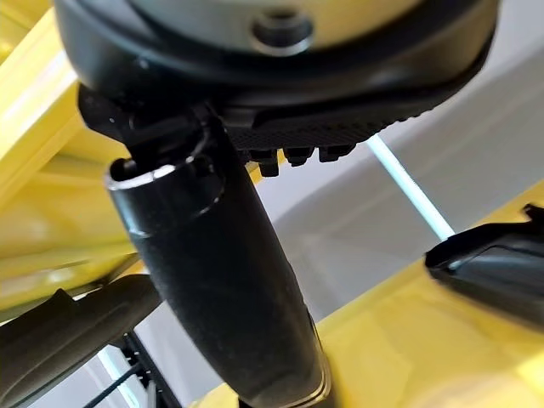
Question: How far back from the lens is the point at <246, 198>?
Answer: 6.0 cm.

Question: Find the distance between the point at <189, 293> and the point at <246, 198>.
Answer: 2.6 cm.

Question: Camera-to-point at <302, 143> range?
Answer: 7.6 cm.

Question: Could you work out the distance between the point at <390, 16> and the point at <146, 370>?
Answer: 87.1 cm.

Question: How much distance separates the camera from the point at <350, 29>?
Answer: 4.6 cm.

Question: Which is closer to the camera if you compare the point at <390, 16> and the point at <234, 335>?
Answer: The point at <390, 16>.

